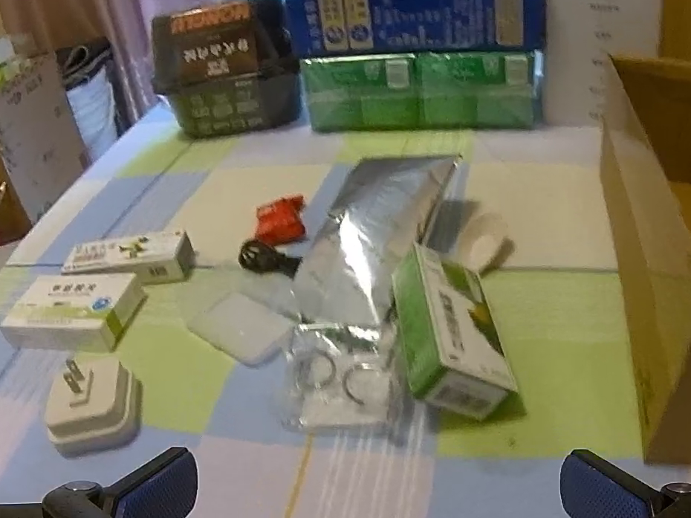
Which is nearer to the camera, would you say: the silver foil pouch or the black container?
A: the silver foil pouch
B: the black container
A
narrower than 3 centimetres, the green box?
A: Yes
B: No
B
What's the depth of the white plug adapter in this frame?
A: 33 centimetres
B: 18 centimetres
A
